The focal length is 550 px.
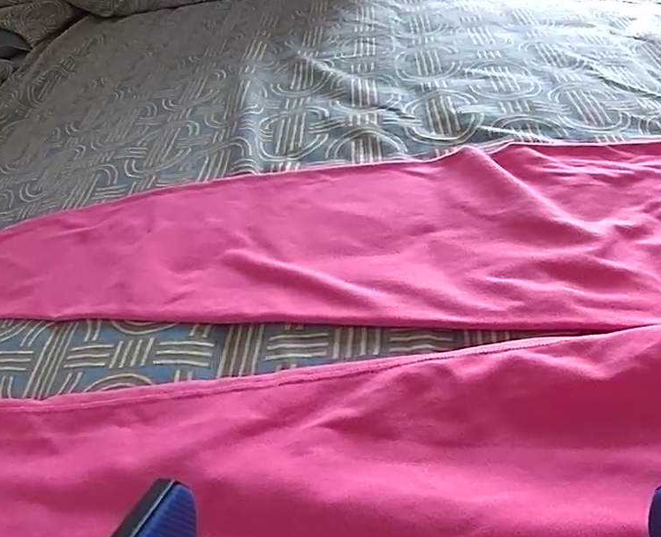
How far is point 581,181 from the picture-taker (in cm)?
33.1

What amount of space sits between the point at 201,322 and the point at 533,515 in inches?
7.96

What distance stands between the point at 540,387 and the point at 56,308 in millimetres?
299

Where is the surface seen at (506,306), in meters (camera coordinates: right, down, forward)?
(0.089, 0.019, 0.265)

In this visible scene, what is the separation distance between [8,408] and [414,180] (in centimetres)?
29.8

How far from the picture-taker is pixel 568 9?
59.8cm

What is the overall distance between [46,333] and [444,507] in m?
0.266

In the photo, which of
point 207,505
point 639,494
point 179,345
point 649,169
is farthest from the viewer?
point 649,169

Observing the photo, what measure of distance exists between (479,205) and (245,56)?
14.99 inches

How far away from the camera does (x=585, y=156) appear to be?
1.173ft

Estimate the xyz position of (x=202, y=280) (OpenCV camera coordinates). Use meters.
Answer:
(-0.078, 0.006, 0.326)

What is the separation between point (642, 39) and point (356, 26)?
33.7 cm

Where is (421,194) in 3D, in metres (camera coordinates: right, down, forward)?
(0.059, -0.049, 0.353)

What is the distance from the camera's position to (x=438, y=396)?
0.749 ft

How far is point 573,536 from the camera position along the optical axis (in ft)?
0.561

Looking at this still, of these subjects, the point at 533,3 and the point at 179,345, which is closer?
the point at 179,345

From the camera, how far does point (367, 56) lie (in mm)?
544

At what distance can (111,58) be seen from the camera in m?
0.691

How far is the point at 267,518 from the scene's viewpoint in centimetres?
20.1

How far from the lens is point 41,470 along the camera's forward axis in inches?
9.29

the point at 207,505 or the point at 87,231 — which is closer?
the point at 207,505

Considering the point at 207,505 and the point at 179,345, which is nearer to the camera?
the point at 207,505

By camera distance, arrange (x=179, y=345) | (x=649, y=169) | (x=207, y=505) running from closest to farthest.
(x=207, y=505) → (x=179, y=345) → (x=649, y=169)
